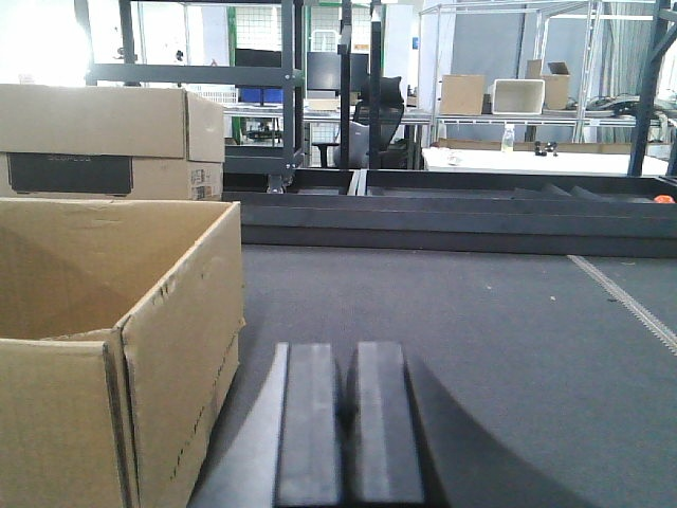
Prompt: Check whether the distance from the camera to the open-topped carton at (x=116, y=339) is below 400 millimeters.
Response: Yes.

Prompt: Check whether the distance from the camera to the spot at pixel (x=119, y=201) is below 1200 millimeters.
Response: Yes.

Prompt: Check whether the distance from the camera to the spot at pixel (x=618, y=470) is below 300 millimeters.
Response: No.

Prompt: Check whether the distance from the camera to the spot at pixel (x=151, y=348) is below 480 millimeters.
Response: Yes.

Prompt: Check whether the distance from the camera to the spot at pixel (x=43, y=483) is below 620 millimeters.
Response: Yes.

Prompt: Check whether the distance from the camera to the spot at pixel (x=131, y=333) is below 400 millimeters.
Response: Yes.

